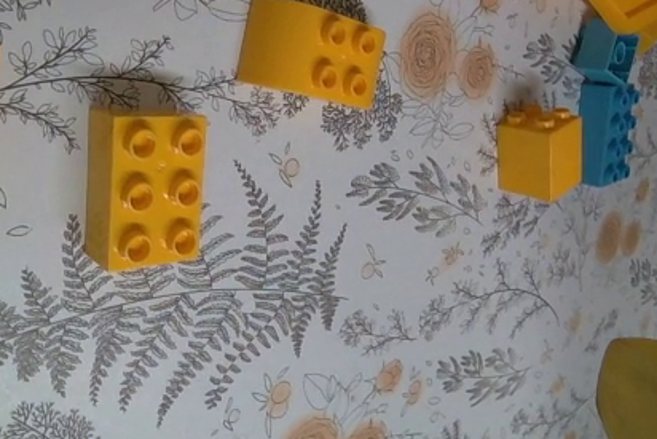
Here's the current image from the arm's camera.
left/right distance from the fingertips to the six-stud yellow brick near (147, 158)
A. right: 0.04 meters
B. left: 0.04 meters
B
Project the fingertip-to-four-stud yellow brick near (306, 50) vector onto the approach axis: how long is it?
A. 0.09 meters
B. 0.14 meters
B
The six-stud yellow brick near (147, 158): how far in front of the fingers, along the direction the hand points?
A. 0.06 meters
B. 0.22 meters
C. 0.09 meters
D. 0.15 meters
C
